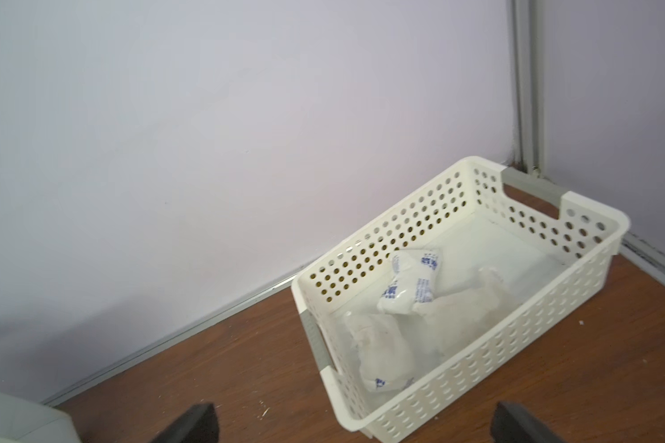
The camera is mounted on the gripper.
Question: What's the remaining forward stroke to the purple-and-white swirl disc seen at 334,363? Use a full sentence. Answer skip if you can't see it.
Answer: skip

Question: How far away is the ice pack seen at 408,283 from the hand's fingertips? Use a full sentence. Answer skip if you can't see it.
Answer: The separation between the fingertips and the ice pack seen at 408,283 measures 28.6 cm.

